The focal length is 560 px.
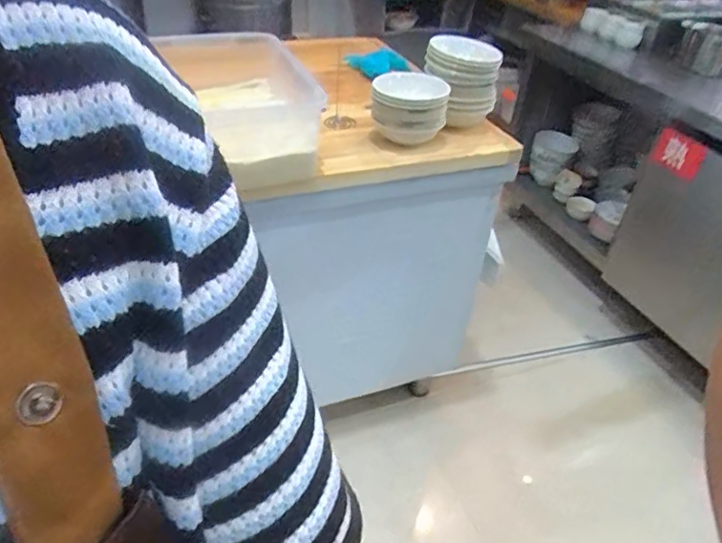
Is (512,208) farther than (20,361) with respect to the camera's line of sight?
Yes

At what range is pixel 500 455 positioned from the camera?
163.3cm

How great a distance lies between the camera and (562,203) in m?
2.338

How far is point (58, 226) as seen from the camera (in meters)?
0.152

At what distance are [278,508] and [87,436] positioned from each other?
85mm

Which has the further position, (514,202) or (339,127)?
(514,202)

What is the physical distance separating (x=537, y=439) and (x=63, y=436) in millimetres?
1699

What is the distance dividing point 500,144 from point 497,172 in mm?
65

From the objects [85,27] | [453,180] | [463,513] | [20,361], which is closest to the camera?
[20,361]

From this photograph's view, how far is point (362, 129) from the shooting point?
119.4 cm

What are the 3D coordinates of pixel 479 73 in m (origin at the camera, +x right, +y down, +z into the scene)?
(0.240, -0.401, 1.130)

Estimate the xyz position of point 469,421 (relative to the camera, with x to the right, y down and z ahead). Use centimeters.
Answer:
(32.9, 45.4, 169.6)

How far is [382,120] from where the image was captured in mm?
1139

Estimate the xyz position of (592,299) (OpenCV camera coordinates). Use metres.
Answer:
(0.883, 0.107, 2.129)

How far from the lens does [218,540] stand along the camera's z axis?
0.206m

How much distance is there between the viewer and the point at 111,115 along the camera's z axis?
0.158m

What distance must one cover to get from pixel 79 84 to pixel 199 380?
0.096 meters

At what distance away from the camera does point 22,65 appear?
0.152 metres

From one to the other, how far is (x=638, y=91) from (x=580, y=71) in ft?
1.111

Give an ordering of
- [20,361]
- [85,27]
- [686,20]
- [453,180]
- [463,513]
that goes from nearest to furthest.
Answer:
[20,361], [85,27], [453,180], [463,513], [686,20]

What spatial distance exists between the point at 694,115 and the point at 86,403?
1.748 meters

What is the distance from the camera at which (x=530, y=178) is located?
7.844 feet
